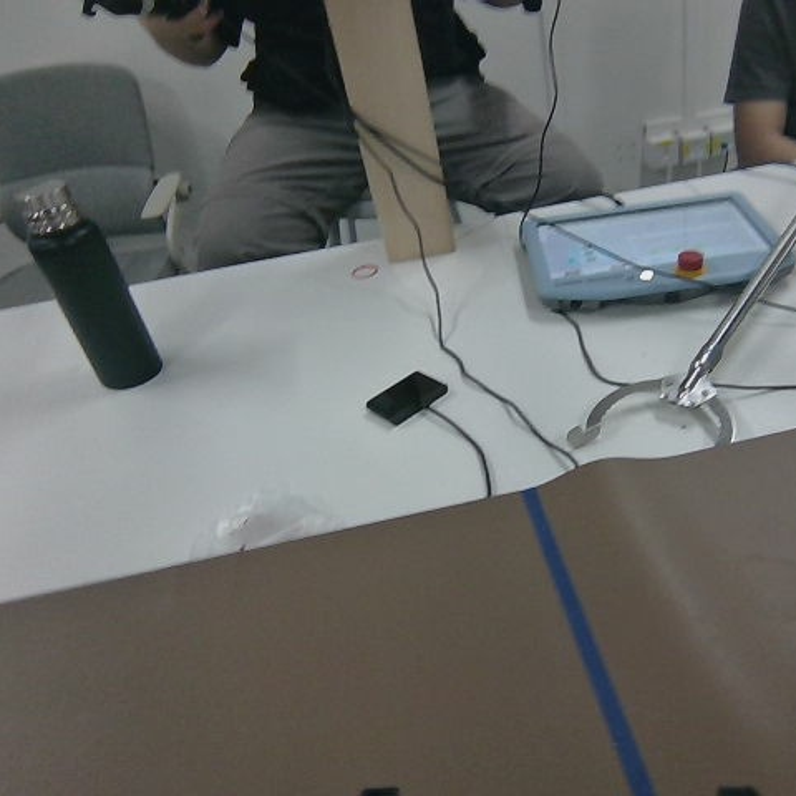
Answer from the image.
Whats the length of the black bottle
Measure in mm.
Best guess, 181 millimetres.
How wide is the black bottle where the fingers would close on it, in mm?
About 54 millimetres, judging by the image.
Compute the depth of the black bottle in camera coordinates. Measure in mm.
Maybe 605 millimetres.
